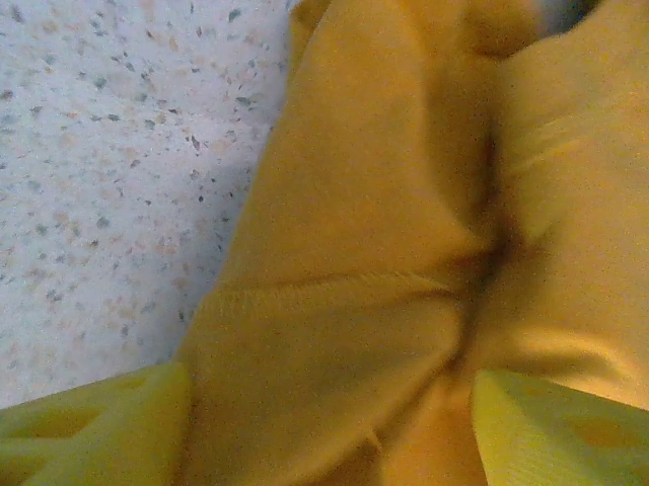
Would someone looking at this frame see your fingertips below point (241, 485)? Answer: no
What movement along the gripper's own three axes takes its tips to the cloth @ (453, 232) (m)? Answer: right by 0.033, then up by 0.026, then forward by 0.030
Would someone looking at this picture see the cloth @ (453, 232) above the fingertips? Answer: yes
